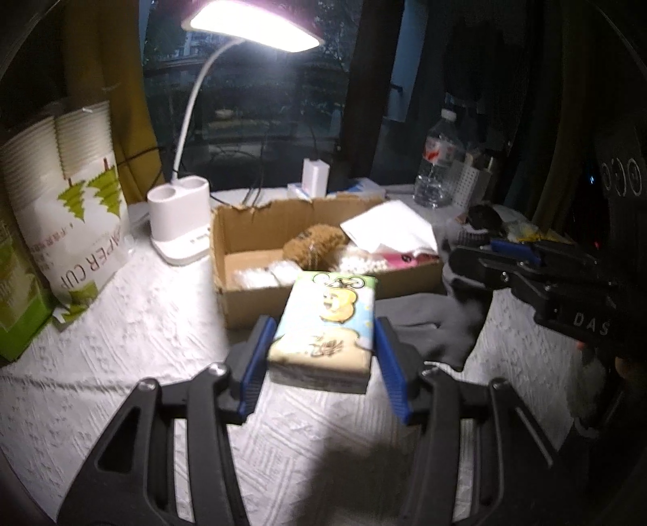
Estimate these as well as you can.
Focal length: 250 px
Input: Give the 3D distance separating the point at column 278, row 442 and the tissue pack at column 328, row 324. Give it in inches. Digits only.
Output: 4.6
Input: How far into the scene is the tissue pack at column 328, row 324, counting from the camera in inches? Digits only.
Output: 4.3
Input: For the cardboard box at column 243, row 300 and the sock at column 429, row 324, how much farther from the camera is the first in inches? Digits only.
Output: 2.0
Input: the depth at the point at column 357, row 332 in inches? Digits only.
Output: 4.2
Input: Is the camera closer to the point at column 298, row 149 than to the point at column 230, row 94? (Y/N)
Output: N.
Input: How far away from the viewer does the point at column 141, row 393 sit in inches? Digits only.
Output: 2.3
